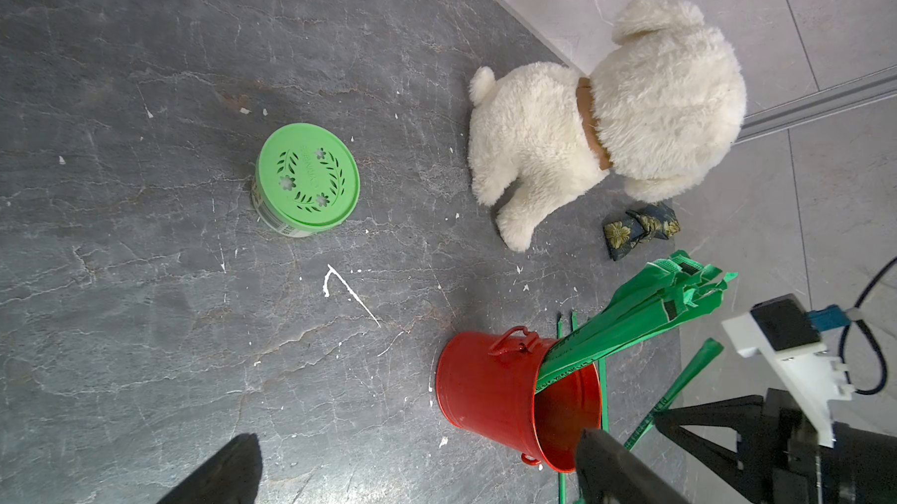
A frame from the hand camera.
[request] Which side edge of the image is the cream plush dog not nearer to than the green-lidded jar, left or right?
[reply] left
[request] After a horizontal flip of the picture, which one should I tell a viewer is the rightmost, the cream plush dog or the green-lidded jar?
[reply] the green-lidded jar
